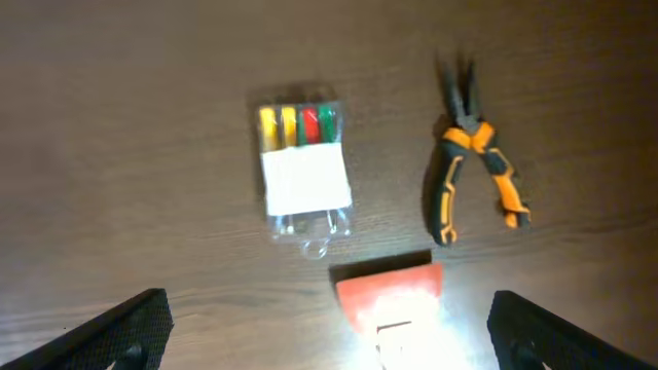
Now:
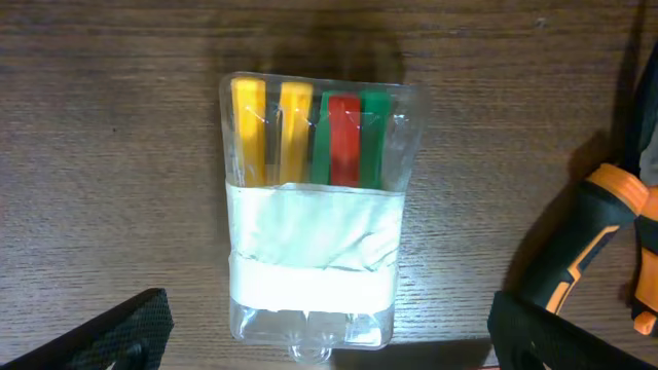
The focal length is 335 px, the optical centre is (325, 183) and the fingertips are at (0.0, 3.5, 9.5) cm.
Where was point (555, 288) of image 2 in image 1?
[441, 197]
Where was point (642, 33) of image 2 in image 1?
[440, 65]
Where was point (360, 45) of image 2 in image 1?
[313, 90]
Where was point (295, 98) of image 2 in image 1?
[288, 112]
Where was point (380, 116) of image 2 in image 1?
[326, 114]
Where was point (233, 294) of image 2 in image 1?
[269, 211]
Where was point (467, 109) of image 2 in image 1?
[371, 112]
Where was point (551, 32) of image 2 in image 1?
[399, 73]
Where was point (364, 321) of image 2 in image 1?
[336, 215]
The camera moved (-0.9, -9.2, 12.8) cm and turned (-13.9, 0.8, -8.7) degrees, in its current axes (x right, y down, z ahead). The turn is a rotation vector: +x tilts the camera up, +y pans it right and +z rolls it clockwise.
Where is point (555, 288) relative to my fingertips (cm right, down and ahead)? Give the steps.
Same point in image 1: (441, 197)
Lens distortion: small
With the camera's turn undone = (441, 197) rotated by (13.9, -0.8, 8.7) degrees = (440, 133)
Parallax in y = 133 - 288 = -155 px
Pixels from centre = 133 - 183 = -50 px
Depth = (focal length * move down - pixels from centre * move ahead) / parallax = (335 * (-9.2) - (-50) * 12.8) / (-155) = (-3082 - (-640)) / (-155) = -2442 / (-155) = 15.8 cm
Right of the camera = (x - centre x) * depth / focal length = (555 - 325) * 15.8 / 335 = 10.8 cm
Down from the camera = (y - centre y) * depth / focal length = (288 - 183) * 15.8 / 335 = 5.0 cm
From the fingertips = (right, down, depth) - fingertips = (10.8, 5.0, 15.8) - (0.0, 3.5, 9.5) = (10.8, 1.5, 6.3) cm
Between the fingers? no
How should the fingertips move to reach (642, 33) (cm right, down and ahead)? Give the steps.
Same point in image 1: (440, 65)
Lens distortion: small
With the camera's turn undone = (440, 65) rotated by (13.9, -0.8, 8.7) degrees = (473, -14)
Parallax in x = 473 - 642 = -169 px
Pixels from centre = 473 - 325 = 148 px
Depth = (focal length * move right - pixels from centre * move ahead) / parallax = (335 * (-0.9) - 148 * 12.8) / (-169) = (-301.5 - 1894.4) / (-169) = -2195.9 / (-169) = 13.0 cm
Right of the camera = (x - centre x) * depth / focal length = (642 - 325) * 13.0 / 335 = 12.3 cm
Down from the camera = (y - centre y) * depth / focal length = (33 - 183) * 13.0 / 335 = -5.8 cm
From the fingertips = (right, down, depth) - fingertips = (12.3, -5.8, 13.0) - (0.0, 3.5, 9.5) = (12.3, -9.3, 3.5) cm
Between the fingers? no
